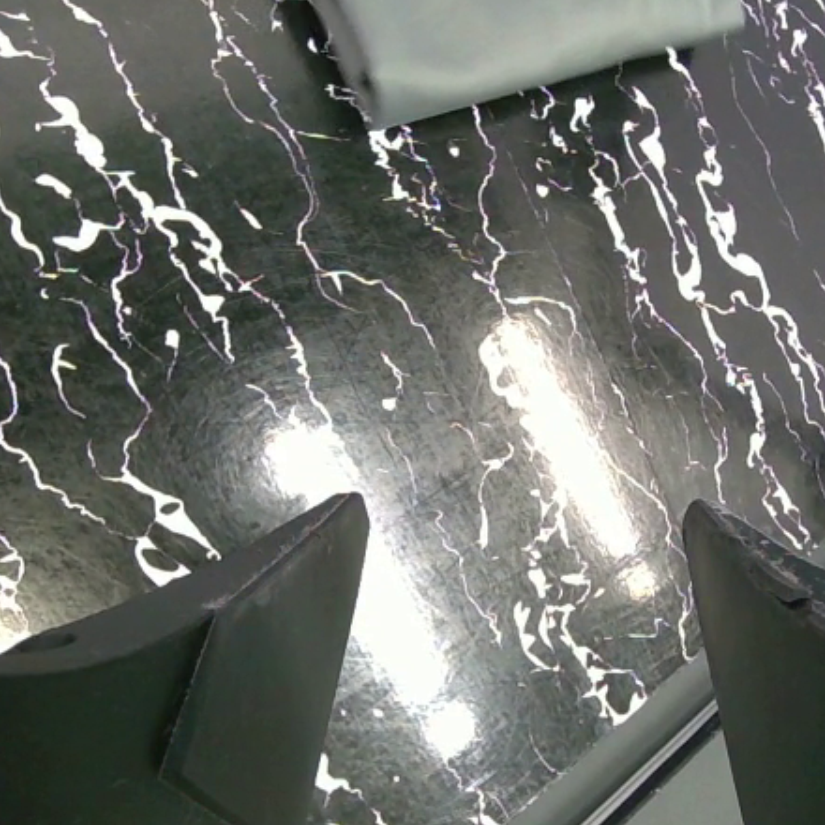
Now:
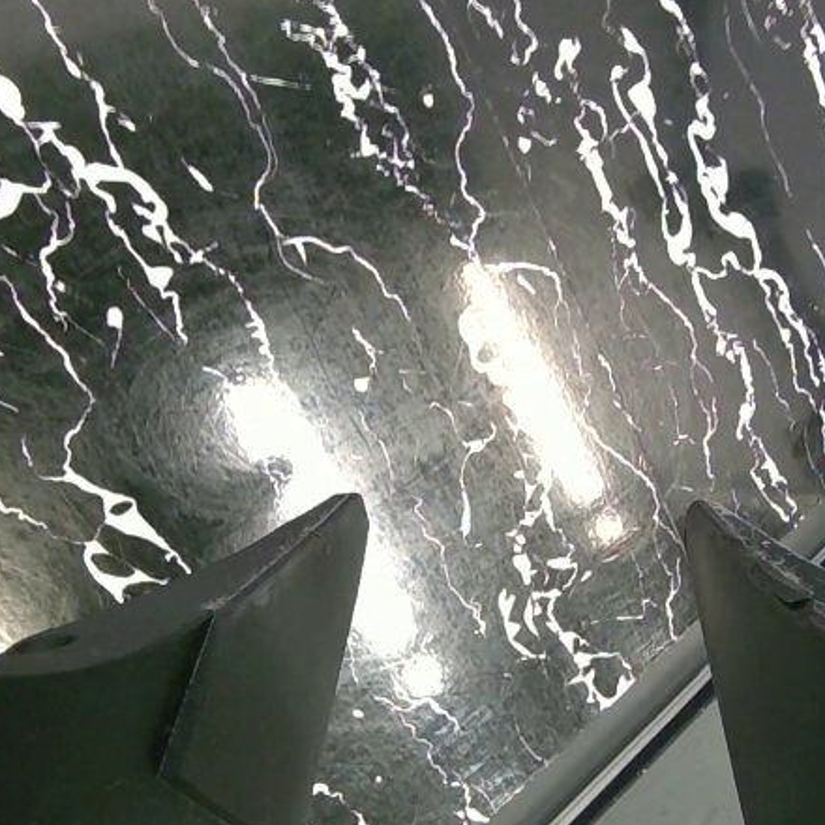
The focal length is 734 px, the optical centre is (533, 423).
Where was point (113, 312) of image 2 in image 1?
[171, 333]
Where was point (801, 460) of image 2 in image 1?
[813, 489]
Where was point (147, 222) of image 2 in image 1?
[203, 255]
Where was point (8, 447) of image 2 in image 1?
[75, 449]
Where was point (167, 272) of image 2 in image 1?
[219, 300]
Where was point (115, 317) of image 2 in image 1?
[172, 338]
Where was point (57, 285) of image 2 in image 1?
[124, 309]
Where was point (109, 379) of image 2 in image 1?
[165, 392]
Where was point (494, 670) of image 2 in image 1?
[509, 679]
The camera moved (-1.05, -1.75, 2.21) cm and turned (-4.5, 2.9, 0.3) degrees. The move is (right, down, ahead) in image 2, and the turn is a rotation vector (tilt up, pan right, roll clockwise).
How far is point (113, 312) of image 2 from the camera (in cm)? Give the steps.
In image 1: (171, 333)
Lens distortion: small
Corrected for the turn = (171, 333) rotated by (4.5, -2.9, -0.3) degrees = (118, 273)
Parallax in y = 273 − 312 = -39 px
Pixels from centre = 273 − 423 = -150 px
Depth = (focal length × move down − pixels from centre × move ahead) ÷ parallax = (734 × (-1.75) − (-150) × 2.21) ÷ (-39) = (-1284.5 − (-331.5)) ÷ (-39) = -953 ÷ (-39) = 24.4 cm
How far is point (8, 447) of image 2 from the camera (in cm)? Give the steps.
In image 1: (75, 449)
Lens distortion: small
Corrected for the turn = (75, 449) rotated by (4.5, -2.9, -0.3) degrees = (22, 394)
Parallax in y = 394 − 447 = -53 px
Pixels from centre = 394 − 423 = -29 px
Depth = (focal length × move down − pixels from centre × move ahead) ÷ parallax = (734 × (-1.75) − (-29) × 2.21) ÷ (-53) = (-1284.5 − (-64.09)) ÷ (-53) = -1220.41 ÷ (-53) = 23.0 cm
